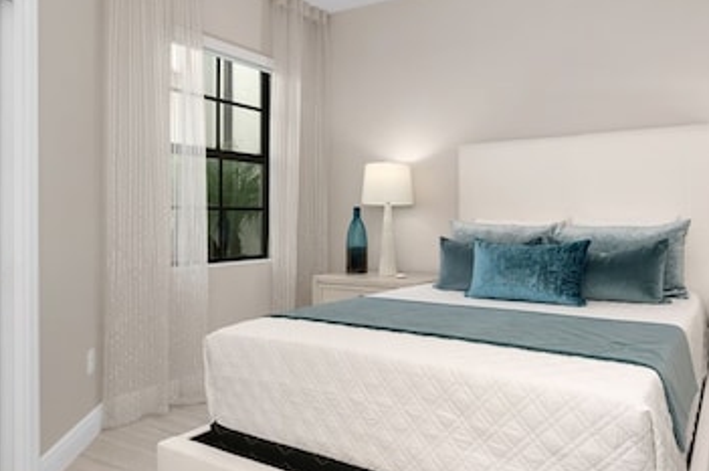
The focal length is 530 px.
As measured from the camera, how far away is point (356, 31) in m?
4.26

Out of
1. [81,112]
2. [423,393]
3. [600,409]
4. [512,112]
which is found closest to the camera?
[600,409]

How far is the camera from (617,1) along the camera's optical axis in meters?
2.95

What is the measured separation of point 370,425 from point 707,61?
2.70 meters

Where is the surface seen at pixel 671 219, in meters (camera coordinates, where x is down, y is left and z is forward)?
(-0.09, -1.76, 2.65)

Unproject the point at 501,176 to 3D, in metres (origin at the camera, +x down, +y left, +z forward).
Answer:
(-0.38, -0.98, 3.34)

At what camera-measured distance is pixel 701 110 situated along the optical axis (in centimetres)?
267

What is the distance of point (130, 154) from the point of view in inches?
124

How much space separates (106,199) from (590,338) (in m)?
2.55

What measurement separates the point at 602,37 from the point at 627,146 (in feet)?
2.44

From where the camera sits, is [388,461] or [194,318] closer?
[388,461]

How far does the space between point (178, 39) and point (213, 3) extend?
501 mm

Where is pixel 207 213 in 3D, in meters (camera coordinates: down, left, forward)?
(-0.14, 0.87, 3.64)

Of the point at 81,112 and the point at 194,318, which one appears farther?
the point at 194,318

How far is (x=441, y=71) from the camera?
378cm

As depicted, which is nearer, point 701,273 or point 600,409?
point 600,409

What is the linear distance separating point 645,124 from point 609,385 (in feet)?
7.58

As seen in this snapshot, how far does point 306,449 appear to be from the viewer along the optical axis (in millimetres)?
1633

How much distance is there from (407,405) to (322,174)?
3101mm

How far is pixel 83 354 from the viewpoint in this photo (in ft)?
9.73

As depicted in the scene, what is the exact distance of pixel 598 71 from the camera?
3.05m

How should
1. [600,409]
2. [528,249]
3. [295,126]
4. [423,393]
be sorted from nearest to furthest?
[600,409], [423,393], [528,249], [295,126]

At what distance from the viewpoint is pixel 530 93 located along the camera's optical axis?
11.0 ft
